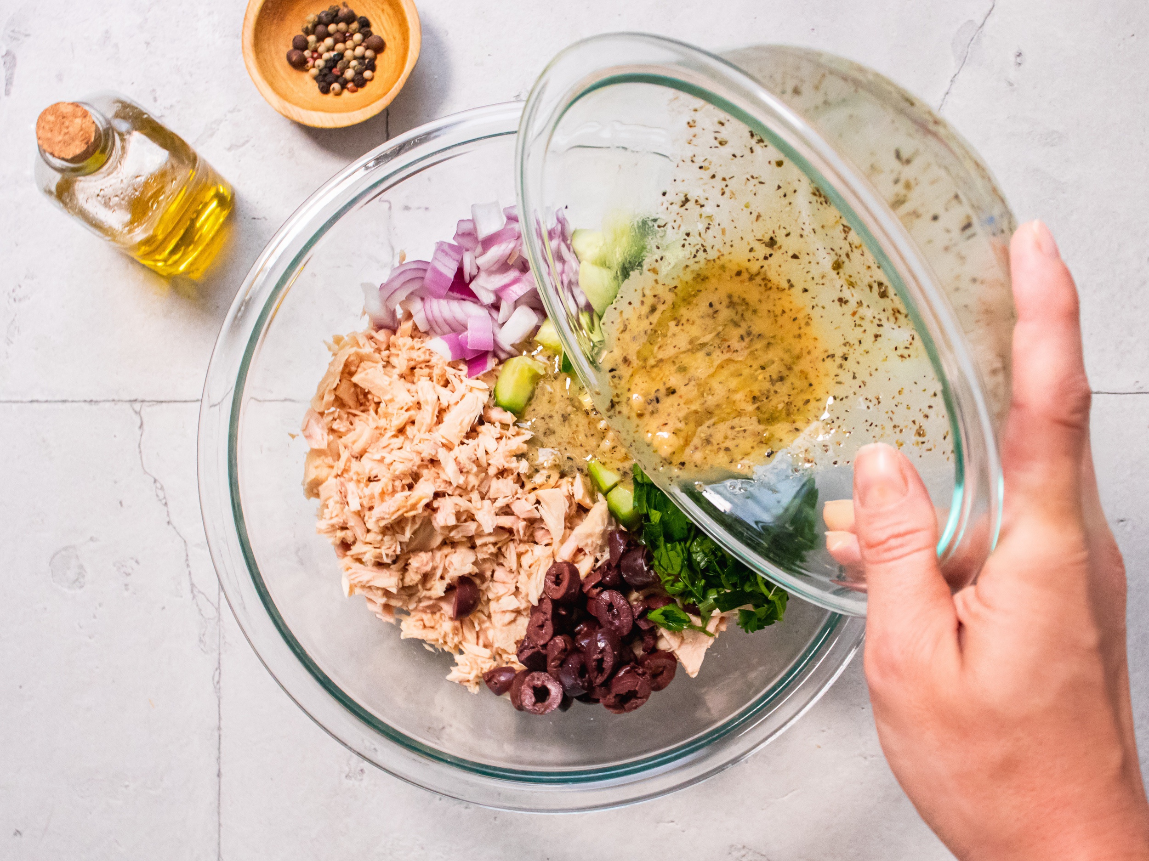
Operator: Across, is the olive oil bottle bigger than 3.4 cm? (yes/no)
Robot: Yes.
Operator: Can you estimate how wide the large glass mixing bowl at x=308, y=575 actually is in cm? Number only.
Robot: 23.9
